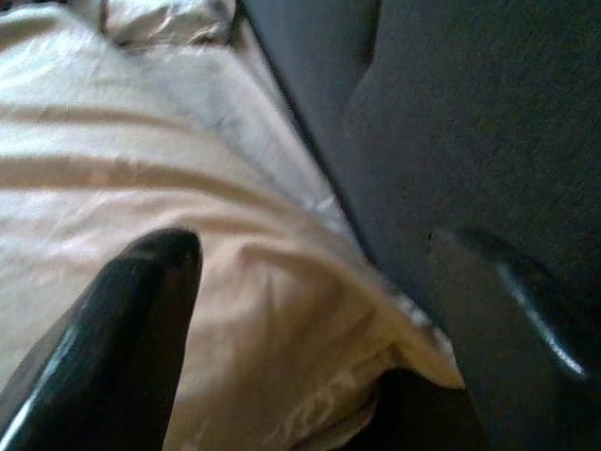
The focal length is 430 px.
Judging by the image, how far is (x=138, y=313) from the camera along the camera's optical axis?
2.56 inches

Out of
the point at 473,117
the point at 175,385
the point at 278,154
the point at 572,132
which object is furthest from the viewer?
the point at 278,154

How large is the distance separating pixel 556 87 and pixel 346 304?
158 millimetres

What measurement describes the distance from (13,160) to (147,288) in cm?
34.5

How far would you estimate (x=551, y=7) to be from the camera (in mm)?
152

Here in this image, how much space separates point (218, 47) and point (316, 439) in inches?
24.45

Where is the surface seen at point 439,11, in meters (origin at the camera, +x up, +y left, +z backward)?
(0.116, -0.075, -0.226)

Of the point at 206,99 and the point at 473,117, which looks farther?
the point at 206,99

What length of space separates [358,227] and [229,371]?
23.3 centimetres

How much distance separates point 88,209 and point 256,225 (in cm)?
12.9

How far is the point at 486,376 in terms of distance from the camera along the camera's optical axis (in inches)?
3.05

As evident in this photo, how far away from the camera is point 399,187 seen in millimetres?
313

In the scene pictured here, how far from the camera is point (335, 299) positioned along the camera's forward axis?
0.26 metres

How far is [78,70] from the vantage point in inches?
17.54

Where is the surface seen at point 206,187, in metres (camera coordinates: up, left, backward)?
(0.027, 0.067, -0.306)

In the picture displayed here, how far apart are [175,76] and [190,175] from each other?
0.41 meters

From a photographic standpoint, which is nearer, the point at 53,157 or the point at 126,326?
the point at 126,326

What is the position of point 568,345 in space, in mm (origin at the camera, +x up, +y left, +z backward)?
(-17, -38, -58)

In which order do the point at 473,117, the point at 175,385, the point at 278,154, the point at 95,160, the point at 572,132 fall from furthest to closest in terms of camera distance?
1. the point at 278,154
2. the point at 95,160
3. the point at 473,117
4. the point at 572,132
5. the point at 175,385

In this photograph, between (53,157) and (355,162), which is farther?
(355,162)

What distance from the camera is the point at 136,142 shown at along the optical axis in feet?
1.15

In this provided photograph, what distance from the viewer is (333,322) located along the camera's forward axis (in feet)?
0.86

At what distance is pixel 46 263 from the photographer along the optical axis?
0.28 metres
